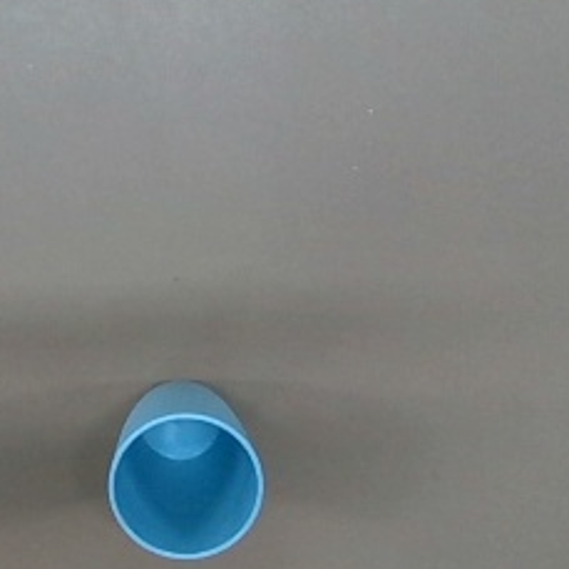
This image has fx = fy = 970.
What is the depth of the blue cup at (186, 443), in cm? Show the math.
True span ≈ 10.0 cm
Edges: (186, 381), (186, 557)
Span in the image = 557 − 381 = 176 px
Distance = focal length × true span / span in the image = 970 × 10.0 / 176 = 55.1 cm
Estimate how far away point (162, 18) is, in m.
0.537
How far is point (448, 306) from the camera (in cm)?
57.3
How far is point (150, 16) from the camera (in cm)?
53.6
